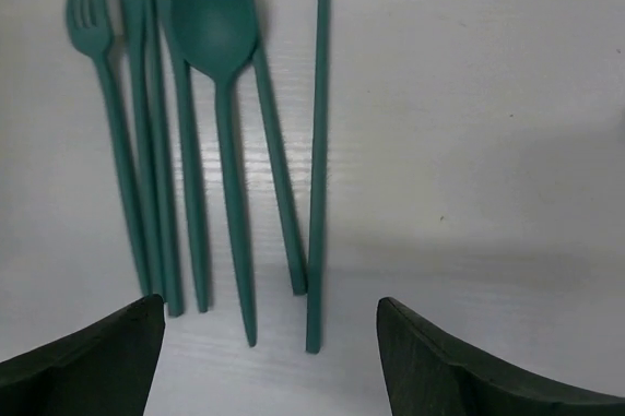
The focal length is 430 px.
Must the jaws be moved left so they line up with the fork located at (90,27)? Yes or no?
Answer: yes
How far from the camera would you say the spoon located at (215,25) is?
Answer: The camera is separated from the spoon located at (215,25) by 190mm.
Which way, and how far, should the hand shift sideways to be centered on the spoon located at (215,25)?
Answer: The side-to-side move that centers the gripper on the spoon located at (215,25) is 26mm to the left.
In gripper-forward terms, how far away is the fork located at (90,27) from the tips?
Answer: The along-axis distance from the fingertips to the fork located at (90,27) works out to 131mm.
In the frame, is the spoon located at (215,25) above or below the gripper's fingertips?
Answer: In the frame, the spoon located at (215,25) is above the gripper's fingertips.
